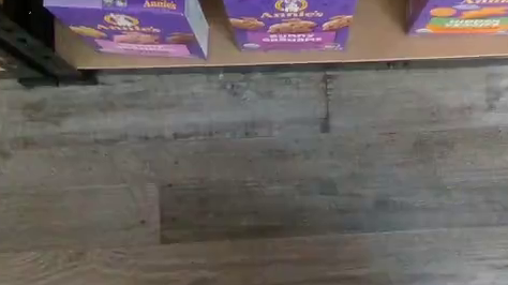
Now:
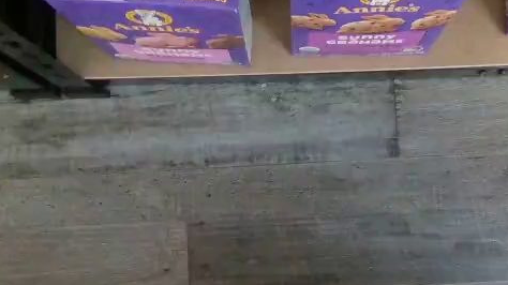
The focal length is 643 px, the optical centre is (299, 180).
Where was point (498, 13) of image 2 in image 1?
[402, 18]
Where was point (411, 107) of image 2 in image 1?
[339, 93]
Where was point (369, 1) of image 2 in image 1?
[283, 8]
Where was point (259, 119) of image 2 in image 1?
[217, 102]
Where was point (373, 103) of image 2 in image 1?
[308, 90]
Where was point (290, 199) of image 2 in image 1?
[242, 166]
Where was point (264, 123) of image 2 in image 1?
[221, 105]
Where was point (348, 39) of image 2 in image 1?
[278, 37]
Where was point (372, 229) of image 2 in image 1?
[307, 190]
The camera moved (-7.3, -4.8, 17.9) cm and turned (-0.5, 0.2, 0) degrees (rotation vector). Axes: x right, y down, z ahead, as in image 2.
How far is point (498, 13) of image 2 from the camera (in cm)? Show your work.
Match in image 1: (402, 18)
Lens distortion: small
Corrected for the turn = (402, 18) rotated by (0.5, -0.2, 0) degrees = (400, 12)
Disparity in x = 400 − 498 = -98 px
Pixels from centre = 400 − 299 = 101 px
Depth = (focal length × move right − pixels from centre × move ahead) ÷ disparity = (643 × (-7.3) − 101 × 17.9) ÷ (-98) = (-4693.9 − 1807.9) ÷ (-98) = -6501.8 ÷ (-98) = 66.3 cm
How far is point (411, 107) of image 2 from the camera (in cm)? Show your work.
Match in image 1: (339, 93)
Lens distortion: small
Corrected for the turn = (339, 93) rotated by (0.5, -0.2, 0) degrees = (337, 87)
Disparity in x = 337 − 411 = -74 px
Pixels from centre = 337 − 299 = 38 px
Depth = (focal length × move right − pixels from centre × move ahead) ÷ disparity = (643 × (-7.3) − 38 × 17.9) ÷ (-74) = (-4693.9 − 680.2) ÷ (-74) = -5374.1 ÷ (-74) = 72.6 cm
